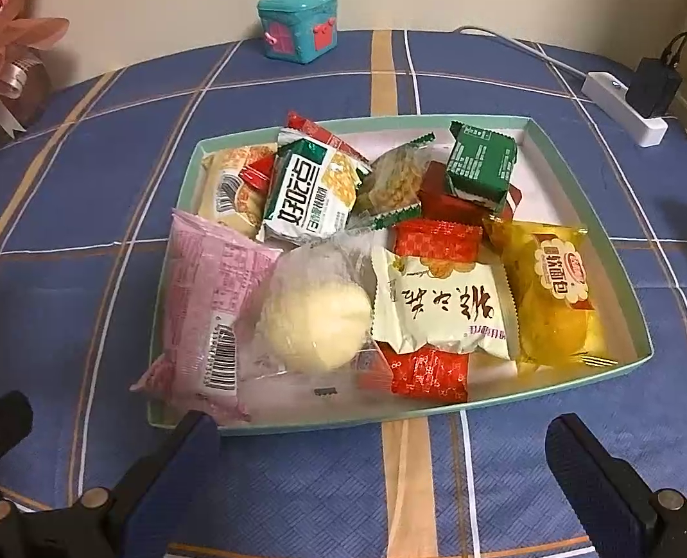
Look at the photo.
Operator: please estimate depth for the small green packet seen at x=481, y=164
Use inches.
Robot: 9.1 in
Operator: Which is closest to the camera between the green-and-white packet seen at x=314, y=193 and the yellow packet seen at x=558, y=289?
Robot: the yellow packet
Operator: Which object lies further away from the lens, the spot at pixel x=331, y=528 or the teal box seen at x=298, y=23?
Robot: the teal box seen at x=298, y=23
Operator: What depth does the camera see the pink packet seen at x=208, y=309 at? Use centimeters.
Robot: 18.0 cm
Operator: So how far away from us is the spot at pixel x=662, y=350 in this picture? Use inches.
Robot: 8.2 in
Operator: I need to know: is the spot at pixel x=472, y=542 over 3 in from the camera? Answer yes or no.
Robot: yes
